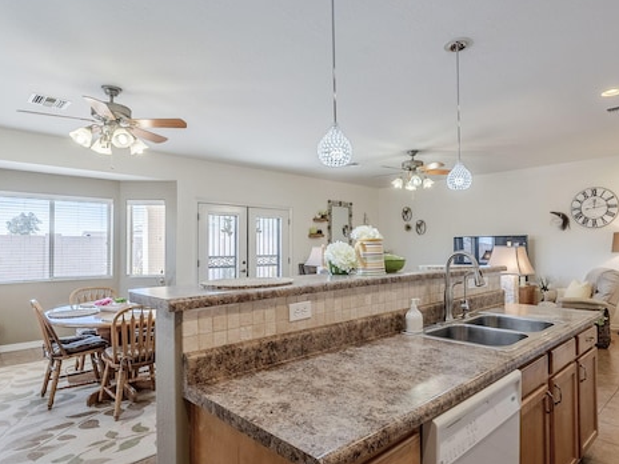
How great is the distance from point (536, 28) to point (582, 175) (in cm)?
456

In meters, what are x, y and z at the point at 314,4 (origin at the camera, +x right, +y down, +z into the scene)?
(0.03, -1.26, 2.27)

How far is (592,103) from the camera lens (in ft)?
11.8

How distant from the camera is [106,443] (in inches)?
108

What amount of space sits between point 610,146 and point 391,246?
14.8 feet

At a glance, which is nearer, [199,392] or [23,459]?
[199,392]

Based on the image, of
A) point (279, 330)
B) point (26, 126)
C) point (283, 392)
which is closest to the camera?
point (283, 392)

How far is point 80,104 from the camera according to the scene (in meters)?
3.79

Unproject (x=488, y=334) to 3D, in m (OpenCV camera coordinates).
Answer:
(0.99, 0.56, 2.12)

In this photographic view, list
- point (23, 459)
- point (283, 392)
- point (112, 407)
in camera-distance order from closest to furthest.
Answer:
point (283, 392) < point (23, 459) < point (112, 407)

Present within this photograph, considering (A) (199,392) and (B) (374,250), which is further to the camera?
(B) (374,250)

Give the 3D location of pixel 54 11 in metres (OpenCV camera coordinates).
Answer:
(-1.43, -1.24, 2.36)

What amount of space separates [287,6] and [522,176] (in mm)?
5793

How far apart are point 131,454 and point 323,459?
2.36 m

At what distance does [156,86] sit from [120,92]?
1.22 feet

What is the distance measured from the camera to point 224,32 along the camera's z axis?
2.57m

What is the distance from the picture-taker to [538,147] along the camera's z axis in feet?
17.0

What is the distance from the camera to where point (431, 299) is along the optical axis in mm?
2240

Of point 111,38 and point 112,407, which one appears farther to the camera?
point 112,407

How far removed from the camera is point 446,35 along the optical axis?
2.54 metres

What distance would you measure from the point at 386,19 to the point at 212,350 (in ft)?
6.89

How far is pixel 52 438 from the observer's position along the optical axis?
2.83m

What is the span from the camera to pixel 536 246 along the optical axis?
254 inches
